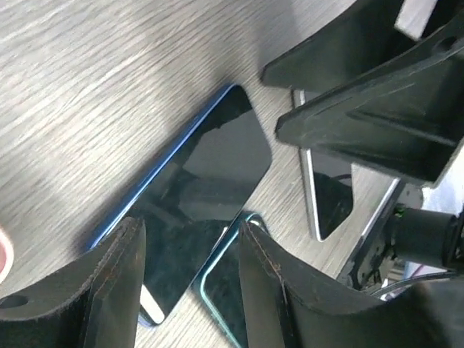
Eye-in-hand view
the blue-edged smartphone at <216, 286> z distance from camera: 247 mm
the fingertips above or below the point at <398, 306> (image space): above
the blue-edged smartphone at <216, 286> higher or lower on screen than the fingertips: lower
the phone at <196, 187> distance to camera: 231 mm
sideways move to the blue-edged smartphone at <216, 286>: 15 mm right
